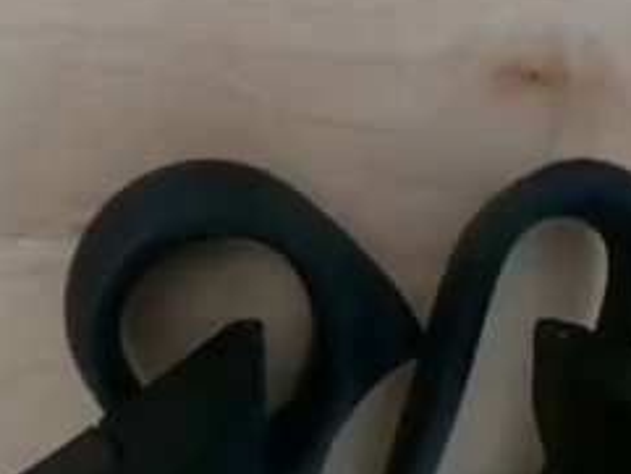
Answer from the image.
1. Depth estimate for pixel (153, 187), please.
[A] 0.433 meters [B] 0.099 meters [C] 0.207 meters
B
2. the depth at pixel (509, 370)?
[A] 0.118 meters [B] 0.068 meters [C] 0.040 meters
A
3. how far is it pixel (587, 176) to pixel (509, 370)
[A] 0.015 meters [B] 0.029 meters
B
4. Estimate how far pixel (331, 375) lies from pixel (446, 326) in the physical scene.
0.016 meters
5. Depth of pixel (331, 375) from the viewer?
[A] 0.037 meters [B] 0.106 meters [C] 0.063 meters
B
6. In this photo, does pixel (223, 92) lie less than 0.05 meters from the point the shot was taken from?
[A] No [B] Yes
A
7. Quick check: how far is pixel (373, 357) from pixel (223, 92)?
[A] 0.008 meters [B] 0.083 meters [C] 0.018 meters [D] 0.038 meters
D
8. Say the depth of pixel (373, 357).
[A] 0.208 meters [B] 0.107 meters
B
